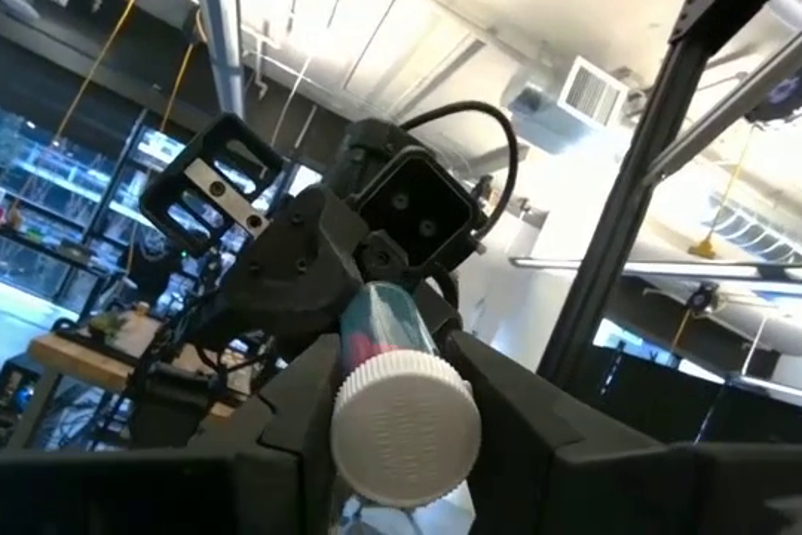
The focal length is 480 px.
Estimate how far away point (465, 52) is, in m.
3.166
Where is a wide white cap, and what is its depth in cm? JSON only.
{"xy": [406, 418], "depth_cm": 8.0}
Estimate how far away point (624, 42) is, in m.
2.531
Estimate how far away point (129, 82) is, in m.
4.239
